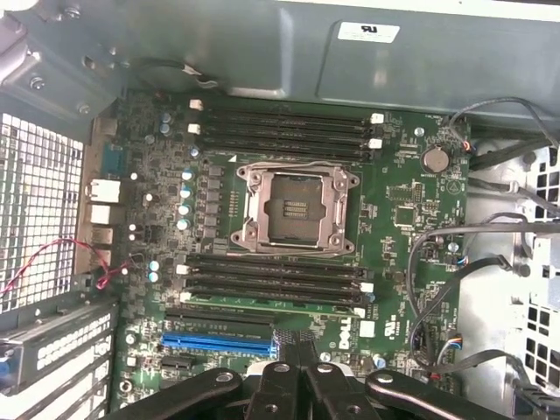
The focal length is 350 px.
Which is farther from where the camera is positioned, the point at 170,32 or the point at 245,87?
the point at 245,87

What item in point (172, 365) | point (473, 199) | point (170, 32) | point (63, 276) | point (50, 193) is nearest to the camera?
point (170, 32)

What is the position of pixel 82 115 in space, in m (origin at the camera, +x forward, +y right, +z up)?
(0.233, -0.134, 0.068)

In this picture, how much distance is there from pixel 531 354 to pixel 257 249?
245mm

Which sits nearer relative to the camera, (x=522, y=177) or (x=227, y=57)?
(x=227, y=57)

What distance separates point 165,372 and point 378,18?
299 millimetres

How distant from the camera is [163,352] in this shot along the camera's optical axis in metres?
0.29

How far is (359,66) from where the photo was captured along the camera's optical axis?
224 millimetres

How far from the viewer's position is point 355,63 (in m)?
0.22

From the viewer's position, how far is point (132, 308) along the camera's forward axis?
29.3 cm

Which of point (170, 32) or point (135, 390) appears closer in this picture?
point (170, 32)

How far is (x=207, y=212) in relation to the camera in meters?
0.29

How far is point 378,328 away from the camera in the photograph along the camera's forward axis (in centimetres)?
28.8

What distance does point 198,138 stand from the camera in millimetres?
287

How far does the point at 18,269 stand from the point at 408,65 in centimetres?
26.9

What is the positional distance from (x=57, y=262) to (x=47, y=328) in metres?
0.05

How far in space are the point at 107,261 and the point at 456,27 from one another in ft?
0.94

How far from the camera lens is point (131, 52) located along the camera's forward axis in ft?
0.75

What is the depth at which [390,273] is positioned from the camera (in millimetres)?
289

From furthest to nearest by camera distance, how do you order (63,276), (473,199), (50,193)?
(473,199), (63,276), (50,193)

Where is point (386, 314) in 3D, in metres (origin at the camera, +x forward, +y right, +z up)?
(0.288, 0.090, -0.084)

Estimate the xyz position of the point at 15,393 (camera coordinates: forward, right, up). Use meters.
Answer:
(0.184, -0.142, -0.097)

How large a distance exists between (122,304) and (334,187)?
0.21 meters
